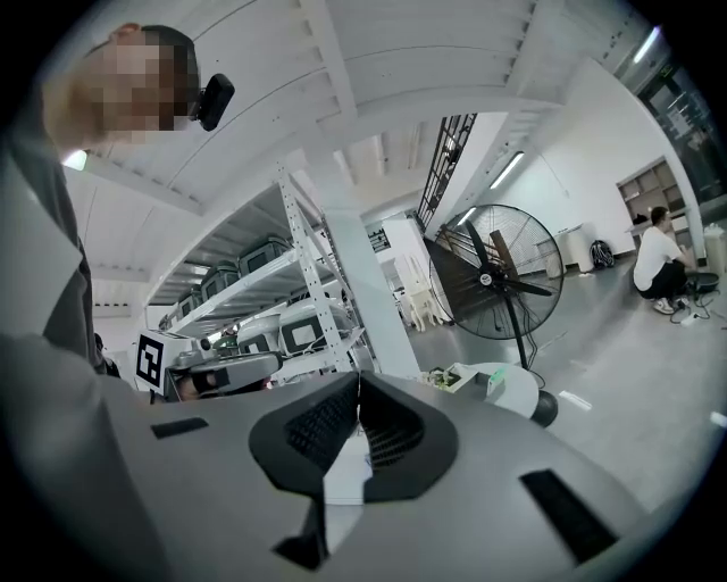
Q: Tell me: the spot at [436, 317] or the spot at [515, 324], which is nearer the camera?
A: the spot at [515, 324]
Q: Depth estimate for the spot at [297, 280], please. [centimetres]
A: 96.4 cm
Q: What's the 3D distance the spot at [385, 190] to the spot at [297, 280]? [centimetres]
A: 613.8 cm
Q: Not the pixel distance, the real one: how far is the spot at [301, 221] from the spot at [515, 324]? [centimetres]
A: 126.6 cm
